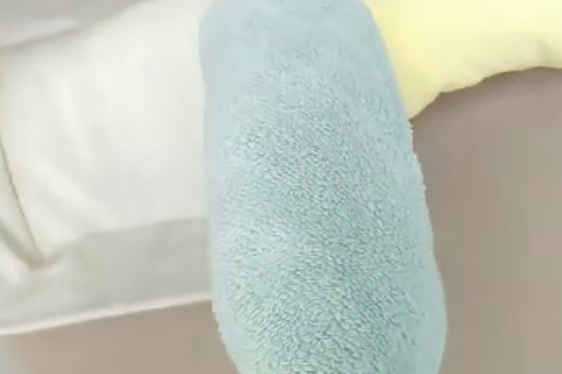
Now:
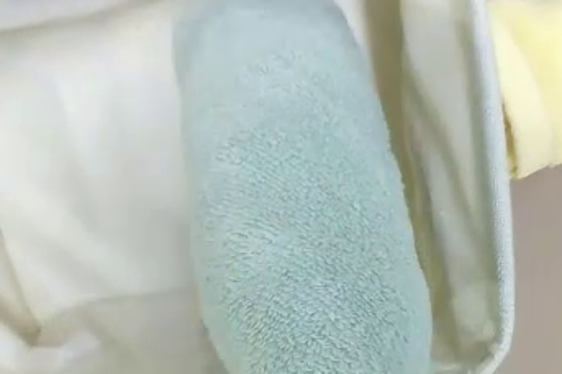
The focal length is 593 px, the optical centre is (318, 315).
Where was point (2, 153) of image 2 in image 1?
[16, 132]
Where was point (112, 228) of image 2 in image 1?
[94, 184]
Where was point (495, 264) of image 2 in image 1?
hidden
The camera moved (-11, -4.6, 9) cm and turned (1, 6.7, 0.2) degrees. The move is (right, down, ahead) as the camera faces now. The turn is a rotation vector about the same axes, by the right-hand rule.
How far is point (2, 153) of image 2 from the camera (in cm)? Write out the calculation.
Same point in image 1: (16, 132)
Lens distortion: too large to triangulate
Depth: about 31.1 cm
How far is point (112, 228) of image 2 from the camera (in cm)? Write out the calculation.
Same point in image 1: (94, 184)
Lens distortion: too large to triangulate
Depth: about 33.8 cm
